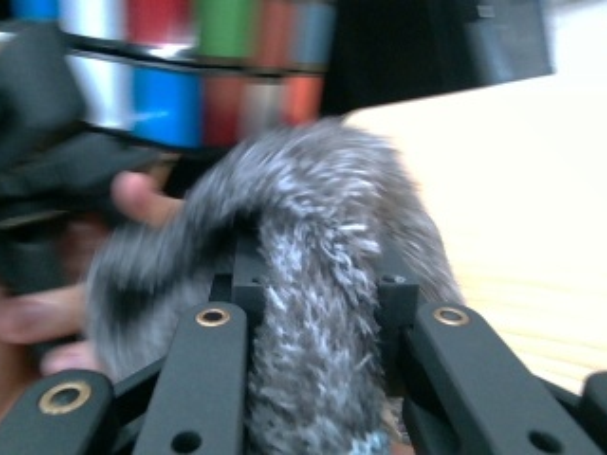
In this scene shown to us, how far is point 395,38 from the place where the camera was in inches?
51.95

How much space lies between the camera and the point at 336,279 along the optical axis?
0.264 feet

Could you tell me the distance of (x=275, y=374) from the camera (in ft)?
0.237

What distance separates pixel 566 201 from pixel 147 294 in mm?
284

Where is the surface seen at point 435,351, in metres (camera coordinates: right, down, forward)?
(0.021, 0.020, 0.068)

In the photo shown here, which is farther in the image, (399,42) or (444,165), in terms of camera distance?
(399,42)

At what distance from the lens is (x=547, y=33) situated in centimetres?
166.8

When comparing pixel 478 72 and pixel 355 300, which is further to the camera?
pixel 478 72

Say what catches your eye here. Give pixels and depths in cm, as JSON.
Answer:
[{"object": "grey cloth", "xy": [319, 275], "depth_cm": 8.1}]

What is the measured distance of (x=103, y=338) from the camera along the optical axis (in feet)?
0.409

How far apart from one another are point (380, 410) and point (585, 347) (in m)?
0.177

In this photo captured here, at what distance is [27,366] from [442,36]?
140.3 cm

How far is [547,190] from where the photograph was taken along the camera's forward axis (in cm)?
31.0

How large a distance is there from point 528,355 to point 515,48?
176.5cm

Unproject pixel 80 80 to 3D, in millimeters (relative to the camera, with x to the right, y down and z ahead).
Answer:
(-51, -34, 90)

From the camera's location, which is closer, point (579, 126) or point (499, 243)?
point (499, 243)

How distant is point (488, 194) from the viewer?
33.6cm

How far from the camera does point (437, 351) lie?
0.224ft
